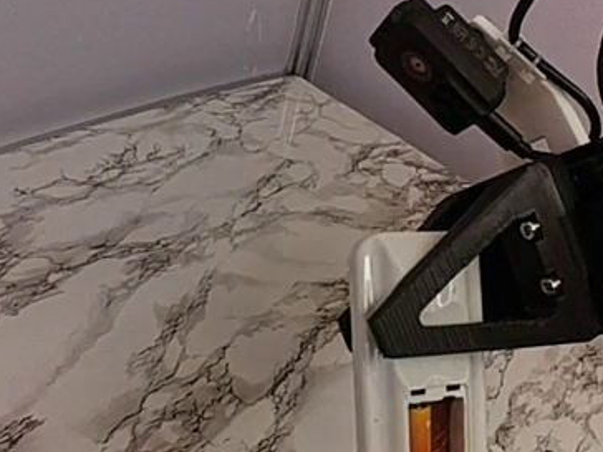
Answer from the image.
measured depth of the spot at pixel (37, 42): 552mm
farther from camera (the spot at pixel (72, 255) vs the spot at pixel (428, 151)): The spot at pixel (428, 151)
the spot at pixel (72, 255) distance from the spot at pixel (428, 151): 508mm
